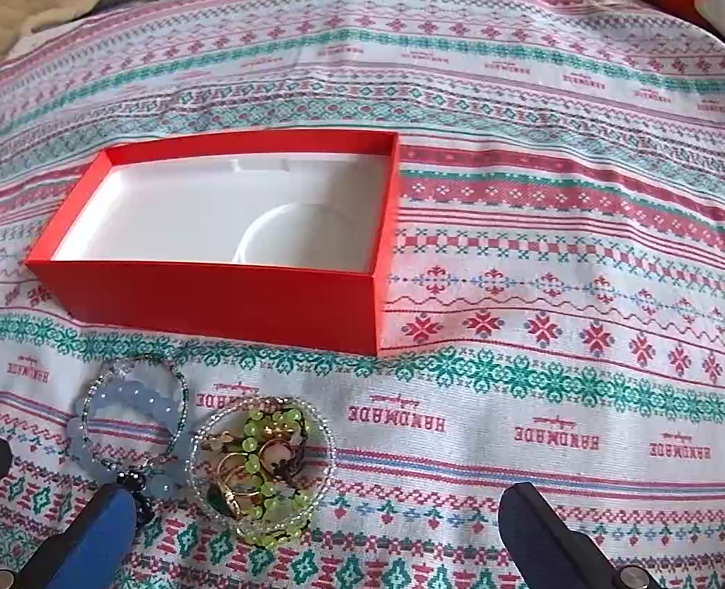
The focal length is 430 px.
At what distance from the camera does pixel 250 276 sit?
0.522ft

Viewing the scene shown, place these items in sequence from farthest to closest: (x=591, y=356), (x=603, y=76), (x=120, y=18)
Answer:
(x=120, y=18) → (x=603, y=76) → (x=591, y=356)

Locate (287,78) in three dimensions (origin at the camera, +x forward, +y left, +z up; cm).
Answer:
(31.7, 5.6, 17.9)

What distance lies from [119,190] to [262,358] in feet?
0.467

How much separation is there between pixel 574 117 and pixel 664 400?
0.233m

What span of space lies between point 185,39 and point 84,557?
482mm

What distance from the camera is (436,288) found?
0.217 meters

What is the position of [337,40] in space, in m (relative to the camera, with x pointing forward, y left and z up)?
(0.345, 0.017, 0.234)

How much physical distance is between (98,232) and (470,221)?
21.1cm

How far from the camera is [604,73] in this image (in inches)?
12.46

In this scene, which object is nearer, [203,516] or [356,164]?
[203,516]

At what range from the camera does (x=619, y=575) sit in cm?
5.9

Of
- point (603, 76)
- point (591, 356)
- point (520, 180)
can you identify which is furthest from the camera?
point (603, 76)

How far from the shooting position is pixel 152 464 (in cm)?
16.8

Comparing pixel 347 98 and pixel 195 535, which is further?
pixel 347 98

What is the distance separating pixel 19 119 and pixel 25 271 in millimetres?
352

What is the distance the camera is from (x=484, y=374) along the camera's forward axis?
0.180 metres

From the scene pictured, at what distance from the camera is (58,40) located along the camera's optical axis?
42.1 cm

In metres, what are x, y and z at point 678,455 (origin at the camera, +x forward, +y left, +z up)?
(0.153, -0.152, -0.067)

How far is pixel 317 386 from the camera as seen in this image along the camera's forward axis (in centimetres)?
18.2

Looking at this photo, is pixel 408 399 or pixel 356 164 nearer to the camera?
pixel 408 399

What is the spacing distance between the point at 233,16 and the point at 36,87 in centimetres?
28.9

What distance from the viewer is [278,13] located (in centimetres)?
37.6
